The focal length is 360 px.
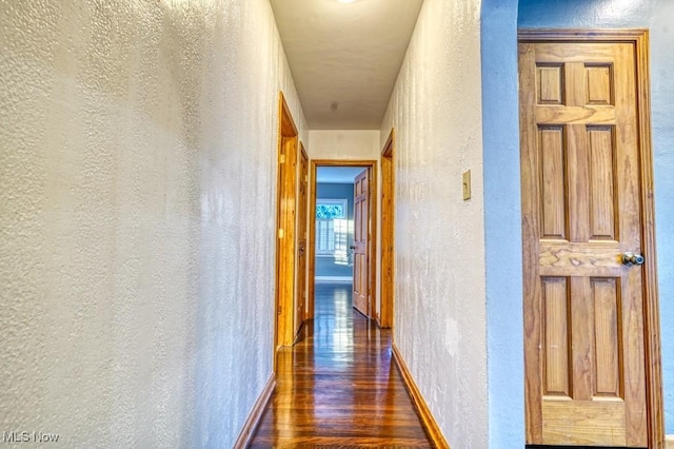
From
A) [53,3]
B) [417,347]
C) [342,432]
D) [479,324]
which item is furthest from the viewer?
[417,347]

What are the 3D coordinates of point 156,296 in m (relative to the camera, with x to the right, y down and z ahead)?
(-0.44, 0.18, 0.87)

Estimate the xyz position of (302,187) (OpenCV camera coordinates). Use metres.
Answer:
(-0.39, -0.42, 4.04)

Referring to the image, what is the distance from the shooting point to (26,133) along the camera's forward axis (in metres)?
0.50

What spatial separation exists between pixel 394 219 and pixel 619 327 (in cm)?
202

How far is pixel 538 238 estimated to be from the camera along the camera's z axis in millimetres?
1638

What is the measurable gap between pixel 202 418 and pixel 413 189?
6.13 feet

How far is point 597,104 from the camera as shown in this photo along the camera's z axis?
1.69 meters

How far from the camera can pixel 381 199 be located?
4.35 metres

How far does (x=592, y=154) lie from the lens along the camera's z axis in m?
1.67

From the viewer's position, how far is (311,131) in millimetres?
4496

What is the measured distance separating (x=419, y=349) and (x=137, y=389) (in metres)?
1.74

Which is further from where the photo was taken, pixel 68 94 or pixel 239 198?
pixel 239 198

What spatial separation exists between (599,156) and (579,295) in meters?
0.66

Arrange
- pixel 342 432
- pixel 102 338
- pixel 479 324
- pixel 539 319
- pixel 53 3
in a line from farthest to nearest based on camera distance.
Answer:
pixel 342 432 → pixel 539 319 → pixel 479 324 → pixel 102 338 → pixel 53 3

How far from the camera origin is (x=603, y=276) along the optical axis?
1.65m

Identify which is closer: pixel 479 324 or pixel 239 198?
pixel 479 324

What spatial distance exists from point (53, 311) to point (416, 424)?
74.4 inches

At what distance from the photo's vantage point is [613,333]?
1641 mm

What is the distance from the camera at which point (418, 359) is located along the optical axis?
2205mm

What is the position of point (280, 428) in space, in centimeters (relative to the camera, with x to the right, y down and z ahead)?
(-29, 106, 186)

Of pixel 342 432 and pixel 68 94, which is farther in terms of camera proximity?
pixel 342 432

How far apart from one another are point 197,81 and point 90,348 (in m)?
0.82
